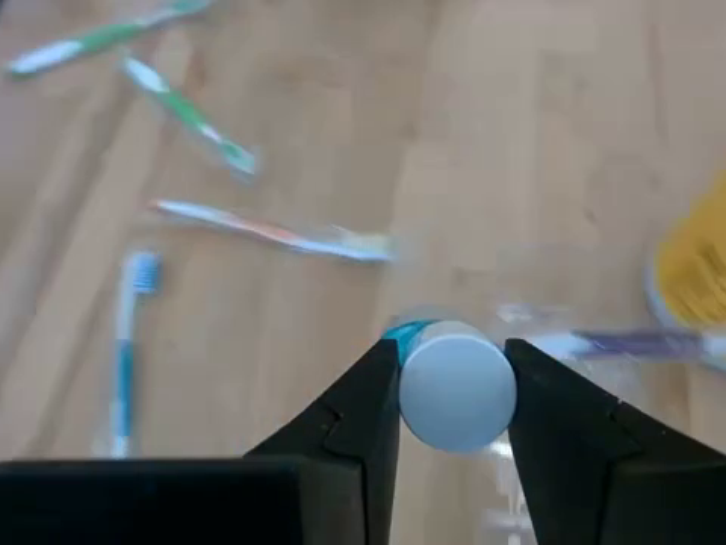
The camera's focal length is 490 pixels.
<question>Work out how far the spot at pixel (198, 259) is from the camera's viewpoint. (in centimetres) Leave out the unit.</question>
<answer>34.0</answer>
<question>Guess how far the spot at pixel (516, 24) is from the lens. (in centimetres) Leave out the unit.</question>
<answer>38.2</answer>
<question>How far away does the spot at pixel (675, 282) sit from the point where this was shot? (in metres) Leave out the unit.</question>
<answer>0.238</answer>
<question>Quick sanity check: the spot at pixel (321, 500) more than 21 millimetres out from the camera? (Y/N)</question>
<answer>Y.</answer>
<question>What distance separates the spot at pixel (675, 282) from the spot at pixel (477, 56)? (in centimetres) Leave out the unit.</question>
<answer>23.2</answer>
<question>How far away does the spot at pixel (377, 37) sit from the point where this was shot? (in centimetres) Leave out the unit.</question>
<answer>40.1</answer>
